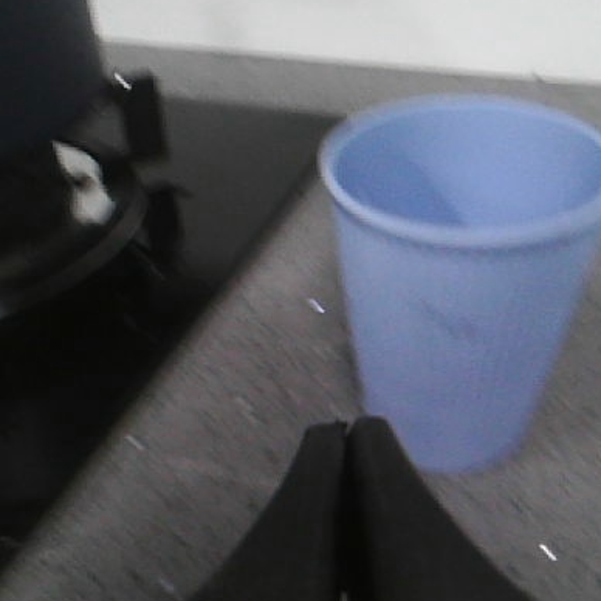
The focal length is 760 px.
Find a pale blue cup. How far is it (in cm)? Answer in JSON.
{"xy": [476, 202], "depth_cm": 25.3}
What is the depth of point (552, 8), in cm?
49.8
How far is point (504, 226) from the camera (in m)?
0.249
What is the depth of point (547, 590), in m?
0.224
